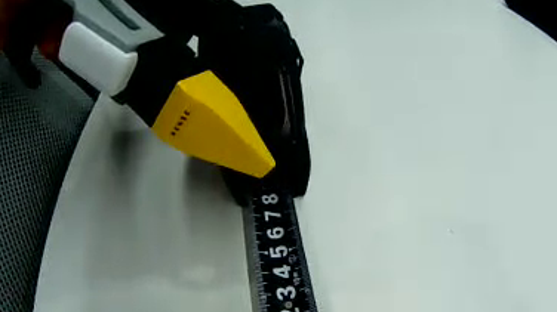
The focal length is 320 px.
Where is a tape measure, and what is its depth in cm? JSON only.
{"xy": [283, 306], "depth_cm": 11.9}
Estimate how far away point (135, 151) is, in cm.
20.1
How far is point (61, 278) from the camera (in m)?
0.144
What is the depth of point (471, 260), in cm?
13.8
